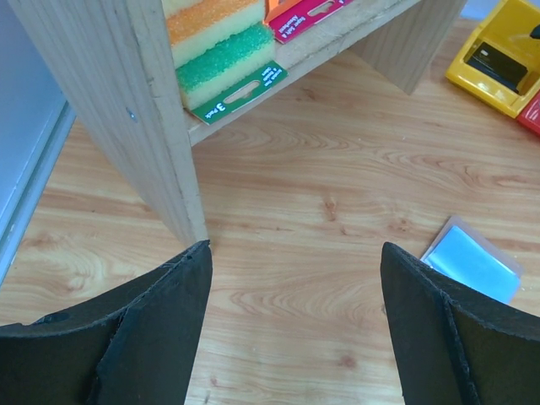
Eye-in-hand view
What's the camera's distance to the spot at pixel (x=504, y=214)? 447 mm
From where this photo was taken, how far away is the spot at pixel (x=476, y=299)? 86 mm
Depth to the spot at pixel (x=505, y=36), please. 573 mm
